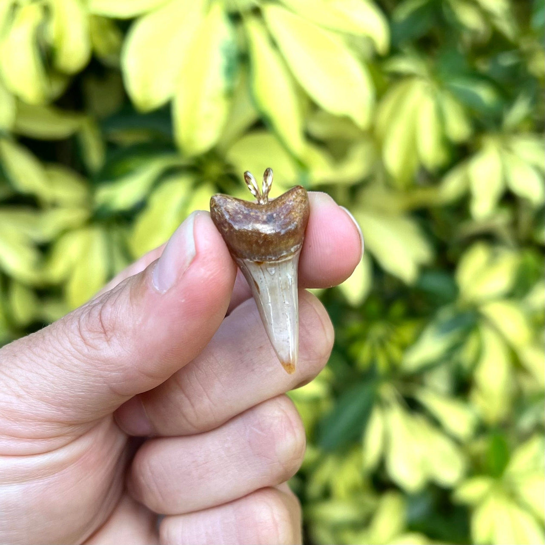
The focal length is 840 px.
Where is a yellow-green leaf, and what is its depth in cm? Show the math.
Position in the image: (205, 84)
Edge pixels: (191, 154), (221, 6)
Apparent span = √((221 − 191)² + (154 − 6)²) = 151 px
True span ≈ 7.0 cm
Distance = focal length × true span ÷ apparent span = 840 × 7.0 ÷ 151 = 38.9 cm
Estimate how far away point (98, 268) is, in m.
0.49
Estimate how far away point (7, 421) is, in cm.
37.1
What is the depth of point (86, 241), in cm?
48.9
